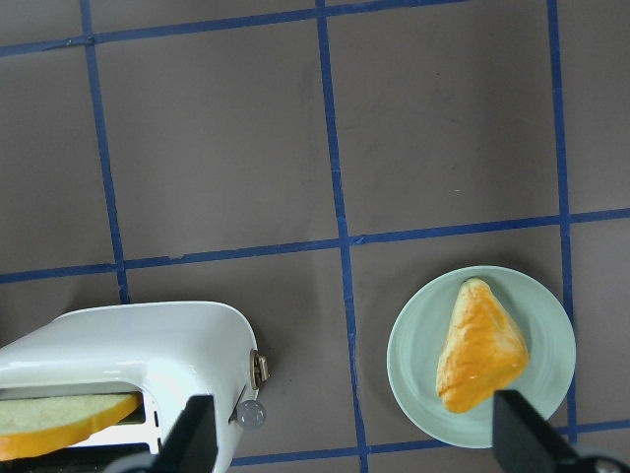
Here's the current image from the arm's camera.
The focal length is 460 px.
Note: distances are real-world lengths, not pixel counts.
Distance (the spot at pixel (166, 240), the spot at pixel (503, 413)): 42.5 cm
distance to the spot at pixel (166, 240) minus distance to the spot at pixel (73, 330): 7.9 cm
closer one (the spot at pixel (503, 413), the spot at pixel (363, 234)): the spot at pixel (503, 413)
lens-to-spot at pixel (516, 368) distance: 46.2 cm
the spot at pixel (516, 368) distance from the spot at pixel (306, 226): 25.9 cm
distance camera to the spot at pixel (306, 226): 49.5 cm
